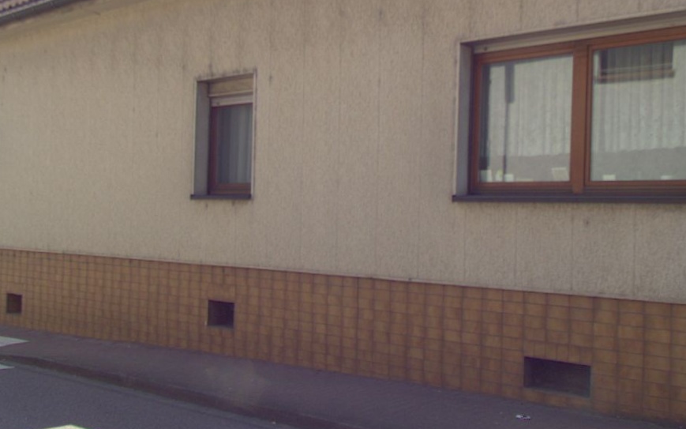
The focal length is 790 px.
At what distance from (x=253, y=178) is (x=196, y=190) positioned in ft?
2.81

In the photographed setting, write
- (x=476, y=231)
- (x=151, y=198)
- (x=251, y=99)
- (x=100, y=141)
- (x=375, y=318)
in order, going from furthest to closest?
(x=100, y=141) > (x=151, y=198) > (x=251, y=99) > (x=375, y=318) > (x=476, y=231)

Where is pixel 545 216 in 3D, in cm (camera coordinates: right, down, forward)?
(167, 1, 658)

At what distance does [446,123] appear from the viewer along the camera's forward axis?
7199mm

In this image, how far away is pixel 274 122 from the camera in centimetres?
858

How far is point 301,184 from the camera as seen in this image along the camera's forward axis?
8312 mm

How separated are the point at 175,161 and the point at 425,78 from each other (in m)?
3.67

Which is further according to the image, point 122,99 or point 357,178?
point 122,99

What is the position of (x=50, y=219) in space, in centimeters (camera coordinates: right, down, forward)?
(-429, 7, 1141)

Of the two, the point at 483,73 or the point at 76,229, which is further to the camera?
the point at 76,229

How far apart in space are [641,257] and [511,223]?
3.62ft

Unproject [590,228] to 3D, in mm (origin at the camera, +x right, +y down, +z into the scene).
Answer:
(1960, 109, 6340)

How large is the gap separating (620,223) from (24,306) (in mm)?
9087

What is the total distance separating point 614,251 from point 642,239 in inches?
9.1

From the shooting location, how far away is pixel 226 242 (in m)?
9.02

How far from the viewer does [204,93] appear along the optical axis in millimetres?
9504

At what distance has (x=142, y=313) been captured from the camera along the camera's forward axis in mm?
10024

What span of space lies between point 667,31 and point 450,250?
8.21ft

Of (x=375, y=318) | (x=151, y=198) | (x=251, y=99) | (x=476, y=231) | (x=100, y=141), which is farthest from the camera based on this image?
(x=100, y=141)

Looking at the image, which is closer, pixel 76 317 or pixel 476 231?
pixel 476 231

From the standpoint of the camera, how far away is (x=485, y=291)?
694 cm

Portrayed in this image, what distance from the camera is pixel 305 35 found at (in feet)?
27.3

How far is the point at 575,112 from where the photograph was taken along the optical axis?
22.0ft
